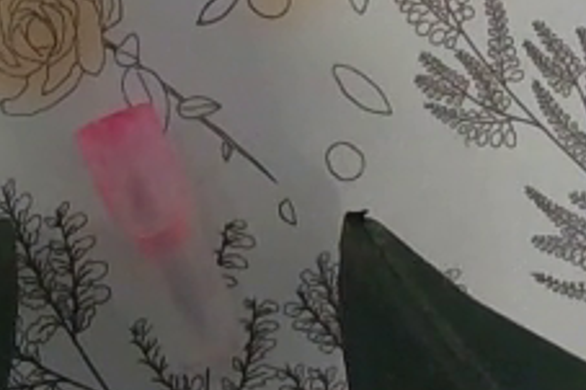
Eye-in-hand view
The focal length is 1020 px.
how big is the tiny pink tubular plastic cap near (130, 161) lengthwise
Round it. 2 centimeters
From this vantage point, how far off is the tiny pink tubular plastic cap near (130, 161)? Round it. 15 centimeters
Verify: width of the tiny pink tubular plastic cap near (130, 161) > 3 centimeters? Yes or no? No
